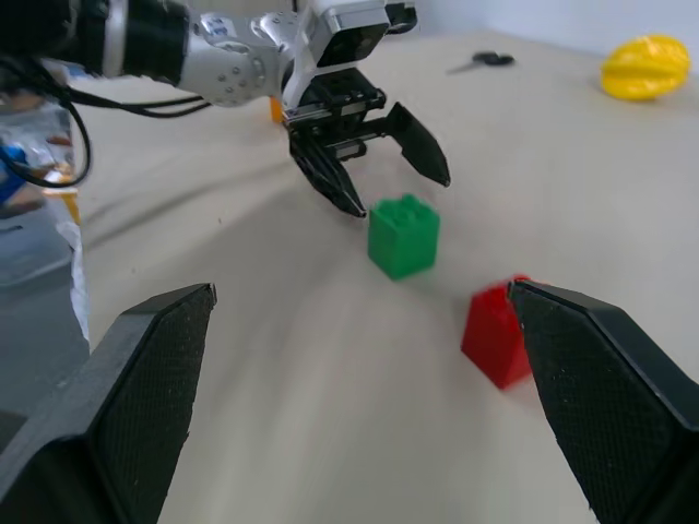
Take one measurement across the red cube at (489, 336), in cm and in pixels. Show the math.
Physical size ≈ 4.6 cm
Edge pixels: (478, 291), (504, 390)
Size in pixels = sqrt((504 - 478)^2 + (390 - 291)^2) = 102 px
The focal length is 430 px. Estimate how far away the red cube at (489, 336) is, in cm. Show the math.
Depth = focal length * physical size / size in pixels = 430 * 4.6 / 102 = 19.4 cm
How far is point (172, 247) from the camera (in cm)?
28.8
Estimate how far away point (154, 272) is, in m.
0.27
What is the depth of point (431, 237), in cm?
24.7
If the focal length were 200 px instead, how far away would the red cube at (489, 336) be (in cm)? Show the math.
Depth = focal length * physical size / size in pixels = 200 * 4.6 / 102 = 9.0 cm
